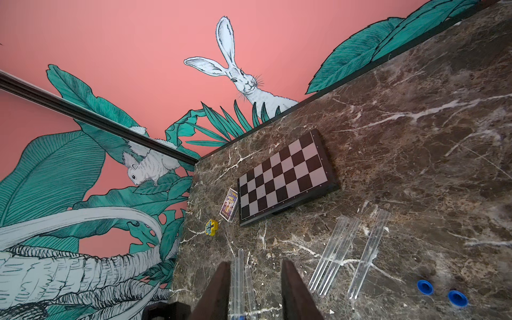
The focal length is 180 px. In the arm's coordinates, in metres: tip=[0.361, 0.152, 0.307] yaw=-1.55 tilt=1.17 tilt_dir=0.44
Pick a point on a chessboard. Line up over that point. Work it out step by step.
Chessboard: pixel (294, 177)
Spot straight below the gripper: (387, 276)
Error right in the picture: about -0.122 m
Error up in the picture: about 0.189 m
Picture right, in the arm's axes = (cos(yaw), sin(yaw)) = (cos(-1.55), sin(-1.55)) = (0.021, -1.000)
Picture up, in the arm's axes = (-sin(yaw), cos(yaw)) = (1.000, 0.021)
Move = error right * picture right + error up * picture up = -0.122 * (0.021, -1.000) + 0.189 * (1.000, 0.021) = (0.186, 0.126) m
Goal = tip + move = (0.361, 0.152) + (0.186, 0.126) = (0.547, 0.278) m
Distance to move = sqrt(0.186^2 + 0.126^2) = 0.225 m
Already lined up (within 0.02 m)? 0.225 >= 0.02, so no
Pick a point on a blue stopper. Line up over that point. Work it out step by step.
Blue stopper: pixel (425, 288)
Spot straight below the gripper: (387, 276)
Error right in the picture: about 0.042 m
Error up in the picture: about -0.013 m
Picture right, in the arm's axes = (cos(yaw), sin(yaw)) = (cos(-1.55), sin(-1.55)) = (0.021, -1.000)
Picture up, in the arm's axes = (-sin(yaw), cos(yaw)) = (1.000, 0.021)
Move = error right * picture right + error up * picture up = 0.042 * (0.021, -1.000) + (-0.013) * (1.000, 0.021) = (-0.012, -0.042) m
Goal = tip + move = (0.361, 0.152) + (-0.012, -0.042) = (0.349, 0.110) m
Distance to move = sqrt((-0.012)^2 + (-0.042)^2) = 0.044 m
Already lined up (within 0.02 m)? 0.044 >= 0.02, so no
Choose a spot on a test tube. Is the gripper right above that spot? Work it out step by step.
Test tube: pixel (383, 215)
Spot straight below the gripper: (387, 276)
Error right in the picture: about 0.022 m, ignoring height (the point only appears left of the landing spot because of the viewpoint)
Error up in the picture: about 0.083 m
Picture right, in the arm's axes = (cos(yaw), sin(yaw)) = (cos(-1.55), sin(-1.55)) = (0.021, -1.000)
Picture up, in the arm's axes = (-sin(yaw), cos(yaw)) = (1.000, 0.021)
Move = error right * picture right + error up * picture up = 0.022 * (0.021, -1.000) + 0.083 * (1.000, 0.021) = (0.083, -0.020) m
Goal = tip + move = (0.361, 0.152) + (0.083, -0.020) = (0.444, 0.132) m
Distance to move = sqrt(0.083^2 + (-0.020)^2) = 0.085 m
Lined up (within 0.02 m)? 0.085 >= 0.02, so no
